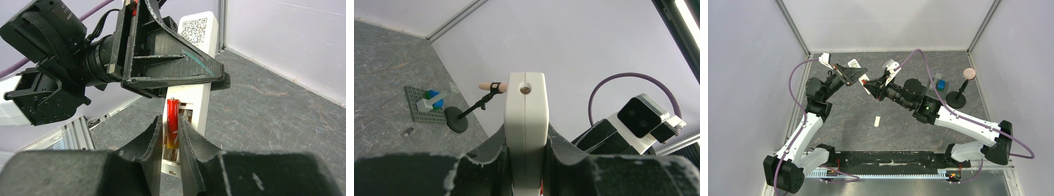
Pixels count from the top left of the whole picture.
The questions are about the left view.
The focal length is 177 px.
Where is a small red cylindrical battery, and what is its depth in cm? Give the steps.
Pixel: (173, 126)
Edge pixels: (173, 99), (173, 148)
Apparent span = 148 − 99 = 49 px
Real span ≈ 4.2 cm
Depth = focal length × real span / apparent span = 177 × 4.2 / 49 = 15.2 cm
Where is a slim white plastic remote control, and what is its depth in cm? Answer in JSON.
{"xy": [201, 102], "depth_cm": 14.6}
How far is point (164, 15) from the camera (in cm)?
65.3
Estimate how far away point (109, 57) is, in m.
0.197
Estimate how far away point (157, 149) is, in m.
0.084
